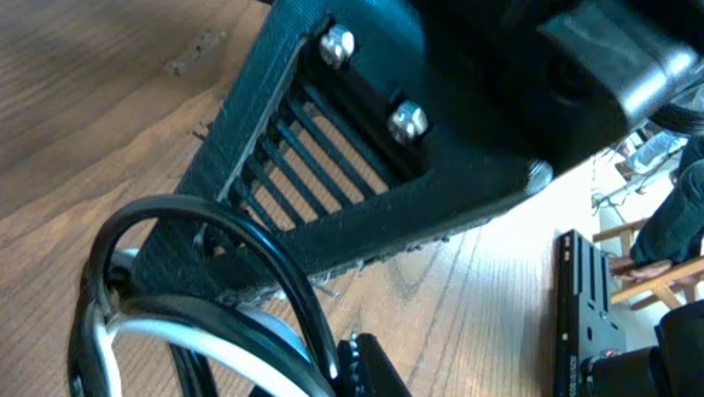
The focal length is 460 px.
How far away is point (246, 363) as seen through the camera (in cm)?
7.3

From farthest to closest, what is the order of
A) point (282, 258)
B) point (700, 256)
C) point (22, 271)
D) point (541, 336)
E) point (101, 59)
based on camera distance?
1. point (700, 256)
2. point (541, 336)
3. point (101, 59)
4. point (22, 271)
5. point (282, 258)

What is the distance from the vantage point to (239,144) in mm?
92

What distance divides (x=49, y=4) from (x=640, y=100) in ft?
1.287

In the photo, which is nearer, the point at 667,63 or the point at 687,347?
the point at 667,63

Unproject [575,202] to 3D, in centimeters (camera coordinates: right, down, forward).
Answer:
(30.7, 0.6, 64.8)

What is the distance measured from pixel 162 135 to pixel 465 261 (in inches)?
11.59

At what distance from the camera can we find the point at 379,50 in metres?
0.083

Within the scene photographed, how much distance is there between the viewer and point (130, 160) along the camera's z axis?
0.992 ft

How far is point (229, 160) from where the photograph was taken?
9.3 centimetres

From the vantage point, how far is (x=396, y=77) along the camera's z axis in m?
0.083

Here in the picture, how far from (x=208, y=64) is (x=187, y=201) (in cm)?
32.8

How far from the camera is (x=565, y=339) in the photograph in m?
0.452

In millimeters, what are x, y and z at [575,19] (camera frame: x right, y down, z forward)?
(31, -25, 65)

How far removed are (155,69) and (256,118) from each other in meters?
0.305

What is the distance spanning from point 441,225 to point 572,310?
1.487 feet

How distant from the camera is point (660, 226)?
170.9cm

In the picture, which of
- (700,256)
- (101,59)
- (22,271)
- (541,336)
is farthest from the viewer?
(700,256)

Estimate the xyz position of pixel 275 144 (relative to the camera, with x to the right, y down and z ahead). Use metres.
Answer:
(-0.016, -0.011, 0.097)

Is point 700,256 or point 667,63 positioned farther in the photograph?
point 700,256

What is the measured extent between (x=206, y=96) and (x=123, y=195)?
11.8 cm

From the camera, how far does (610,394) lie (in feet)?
1.262
